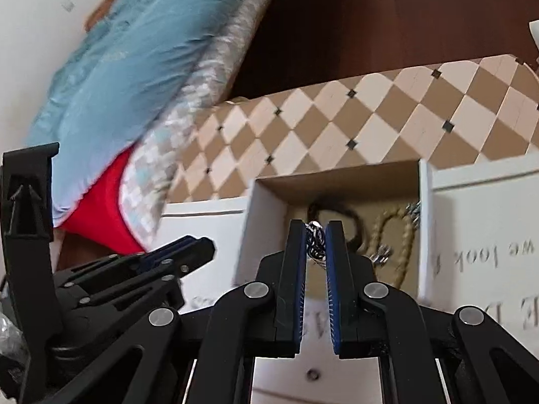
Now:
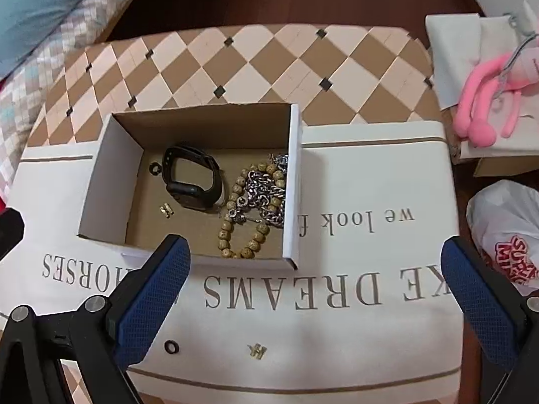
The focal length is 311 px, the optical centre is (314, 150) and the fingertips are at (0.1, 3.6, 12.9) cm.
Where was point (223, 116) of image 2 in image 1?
[360, 173]
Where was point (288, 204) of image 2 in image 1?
[422, 247]
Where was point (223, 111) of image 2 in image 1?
[361, 170]
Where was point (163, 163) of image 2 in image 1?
[307, 216]
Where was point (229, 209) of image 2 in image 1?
[371, 254]
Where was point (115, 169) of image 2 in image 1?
[263, 224]
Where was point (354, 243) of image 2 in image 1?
[481, 277]
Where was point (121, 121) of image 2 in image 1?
[266, 184]
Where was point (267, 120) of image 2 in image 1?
[399, 173]
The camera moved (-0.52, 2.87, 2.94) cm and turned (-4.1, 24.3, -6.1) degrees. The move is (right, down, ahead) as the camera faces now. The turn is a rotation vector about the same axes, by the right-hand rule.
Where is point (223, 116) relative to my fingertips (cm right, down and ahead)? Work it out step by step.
In image 1: (360, 173)
Lens distortion: too large to triangulate
Depth by eye ≈ 25.1 cm
Right of the camera ≈ -7.7 cm
Down from the camera ≈ -2.9 cm
Offset = (right, down, depth) - fingertips = (-7.7, -2.9, 25.1) - (0.1, 3.6, 12.9) = (-7.8, -6.5, 12.2) cm
Between the fingers? no
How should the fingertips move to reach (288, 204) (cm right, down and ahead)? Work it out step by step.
In image 1: (422, 247)
Lens distortion: too large to triangulate
Depth by eye ≈ 20.1 cm
Right of the camera = (x - centre x) * depth / focal length = (288 - 314) * 20.1 / 311 = -1.7 cm
Down from the camera = (y - centre y) * depth / focal length = (204 - 150) * 20.1 / 311 = 3.5 cm
Offset = (right, down, depth) - fingertips = (-1.7, 3.5, 20.1) - (0.1, 3.6, 12.9) = (-1.8, -0.1, 7.2) cm
Between the fingers? no
